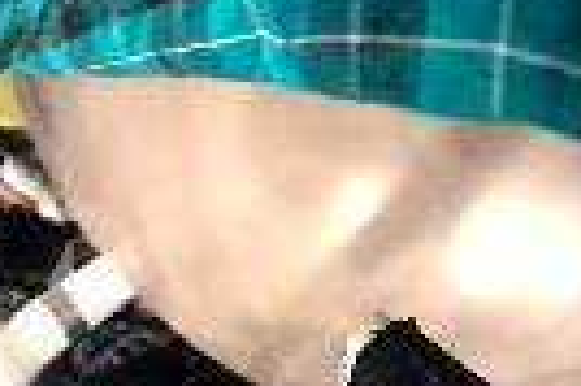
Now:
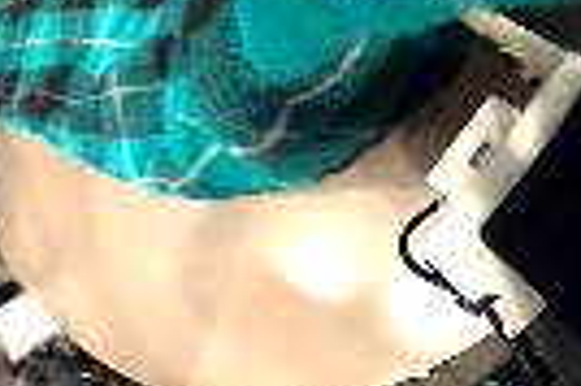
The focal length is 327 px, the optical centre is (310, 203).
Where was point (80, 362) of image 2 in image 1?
[160, 322]
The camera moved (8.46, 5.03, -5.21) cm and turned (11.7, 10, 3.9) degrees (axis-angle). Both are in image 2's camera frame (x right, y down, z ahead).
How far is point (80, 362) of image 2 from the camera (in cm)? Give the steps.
Match in image 1: (160, 322)
Lens distortion: too large to triangulate
Depth by eye ≈ 50.8 cm
